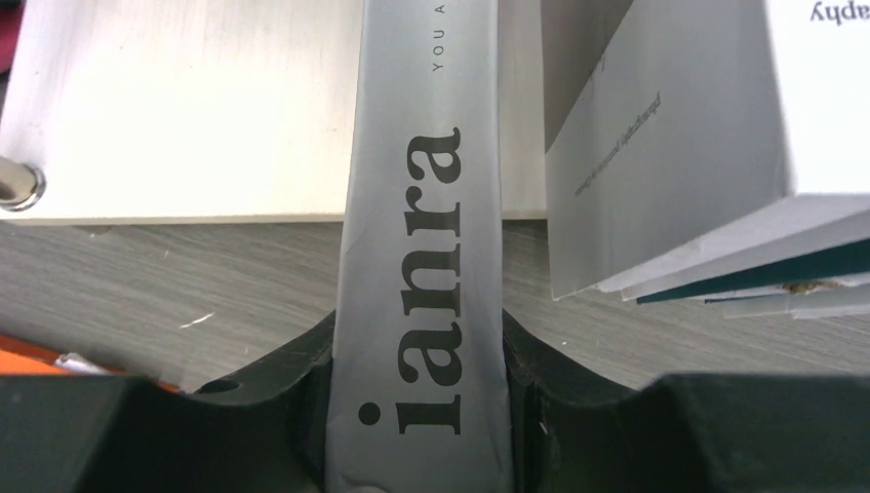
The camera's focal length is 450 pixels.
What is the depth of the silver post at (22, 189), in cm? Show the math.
True size ≈ 2.6 cm
Endpoints: (22, 164), (22, 210)
Apparent size = 210 - 164 = 46 px
Depth = focal length * true size / apparent size = 450 * 2.6 / 46 = 25.4 cm
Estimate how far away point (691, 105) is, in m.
0.112
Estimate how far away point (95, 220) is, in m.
0.261
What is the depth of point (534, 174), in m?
0.262
